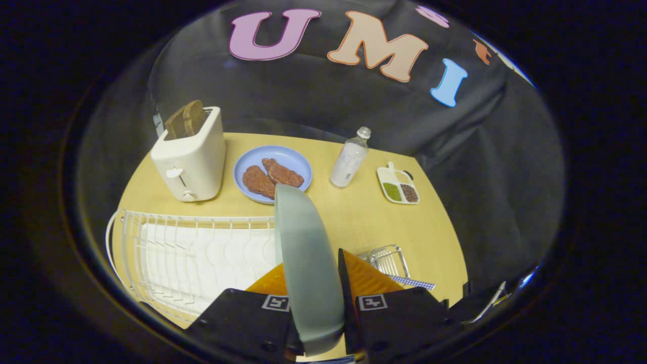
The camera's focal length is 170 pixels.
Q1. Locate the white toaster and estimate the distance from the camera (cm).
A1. <191, 157>, 22.2 cm

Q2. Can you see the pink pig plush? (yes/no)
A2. no

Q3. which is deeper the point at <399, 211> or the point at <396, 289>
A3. point at <399, 211>

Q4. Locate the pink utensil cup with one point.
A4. not in frame

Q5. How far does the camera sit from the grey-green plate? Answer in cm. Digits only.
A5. 7.7

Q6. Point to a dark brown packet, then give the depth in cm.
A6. not in this picture

